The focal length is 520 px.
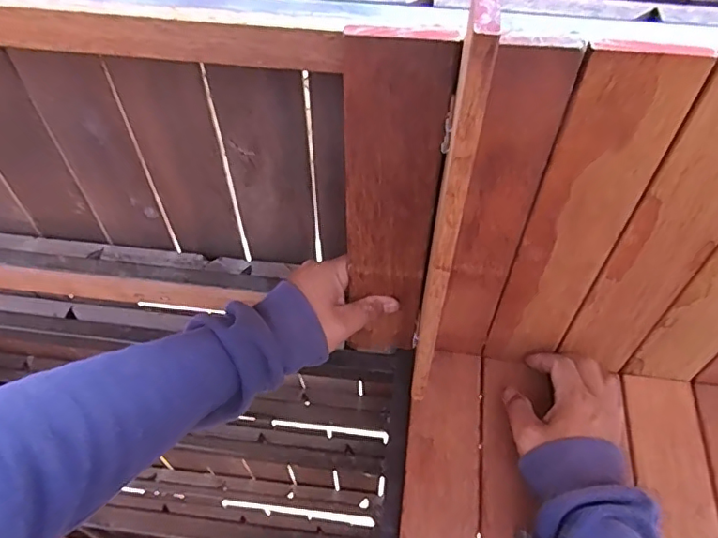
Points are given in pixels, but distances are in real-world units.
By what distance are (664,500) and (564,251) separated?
0.24 meters

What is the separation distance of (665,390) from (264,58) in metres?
0.47

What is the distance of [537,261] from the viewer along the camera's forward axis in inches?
16.12

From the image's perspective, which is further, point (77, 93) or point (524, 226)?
point (77, 93)

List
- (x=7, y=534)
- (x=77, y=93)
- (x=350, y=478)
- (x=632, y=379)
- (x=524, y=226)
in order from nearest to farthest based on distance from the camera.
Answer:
1. (x=7, y=534)
2. (x=524, y=226)
3. (x=77, y=93)
4. (x=632, y=379)
5. (x=350, y=478)

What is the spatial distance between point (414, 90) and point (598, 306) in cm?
25.1

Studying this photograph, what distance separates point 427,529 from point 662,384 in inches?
10.54

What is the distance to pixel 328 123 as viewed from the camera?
1.389ft

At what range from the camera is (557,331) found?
1.556 ft

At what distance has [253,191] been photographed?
1.587 feet

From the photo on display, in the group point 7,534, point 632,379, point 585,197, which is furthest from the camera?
point 632,379

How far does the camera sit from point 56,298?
0.57m

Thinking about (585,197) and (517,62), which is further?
(585,197)

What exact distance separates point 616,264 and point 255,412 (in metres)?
0.51

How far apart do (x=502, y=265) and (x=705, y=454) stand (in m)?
0.27

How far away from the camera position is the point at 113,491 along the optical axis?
1.201ft

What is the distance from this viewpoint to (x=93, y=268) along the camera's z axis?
1.824 feet

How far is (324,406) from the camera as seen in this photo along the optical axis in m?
0.72

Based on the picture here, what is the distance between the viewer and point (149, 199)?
51.5 cm

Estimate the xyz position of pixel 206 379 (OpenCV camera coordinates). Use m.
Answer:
(-0.115, 0.083, 0.393)

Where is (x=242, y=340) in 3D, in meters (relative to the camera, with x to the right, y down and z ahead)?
(-0.092, 0.057, 0.413)

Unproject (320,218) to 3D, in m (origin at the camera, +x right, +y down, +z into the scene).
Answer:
(-0.037, -0.048, 0.497)

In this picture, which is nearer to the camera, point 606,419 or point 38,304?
point 606,419
